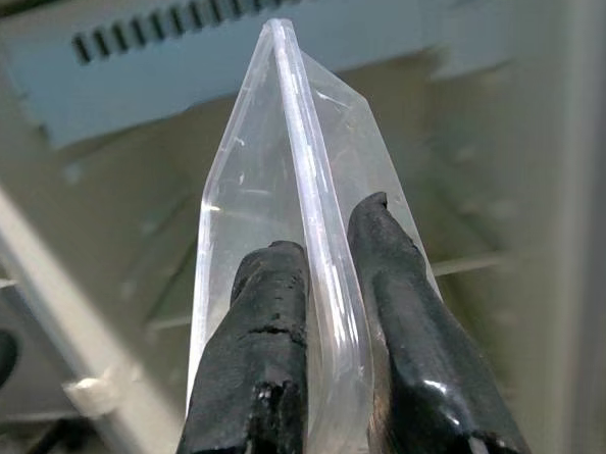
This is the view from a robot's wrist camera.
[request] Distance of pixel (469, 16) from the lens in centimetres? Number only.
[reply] 27.6
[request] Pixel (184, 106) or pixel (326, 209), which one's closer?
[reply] pixel (326, 209)
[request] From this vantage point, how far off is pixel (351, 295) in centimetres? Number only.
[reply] 7.6
